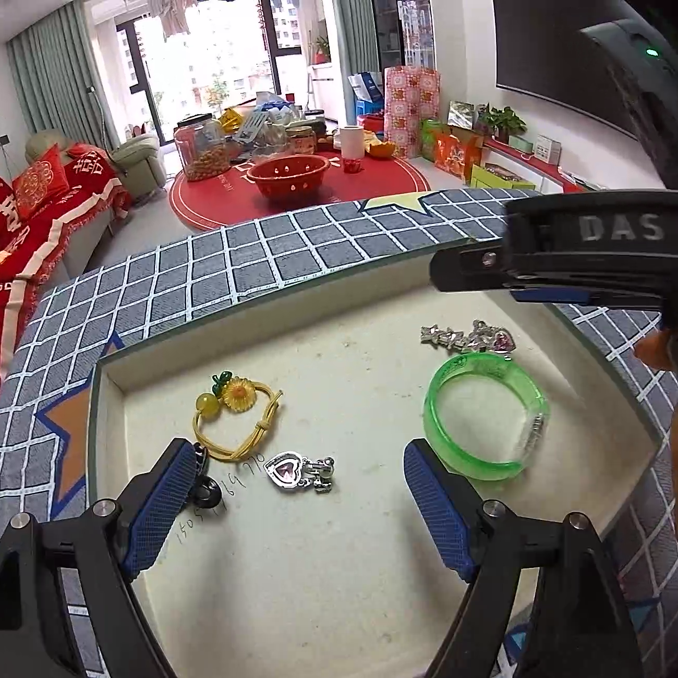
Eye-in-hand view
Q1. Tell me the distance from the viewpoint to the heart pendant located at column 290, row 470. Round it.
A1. 15 centimeters

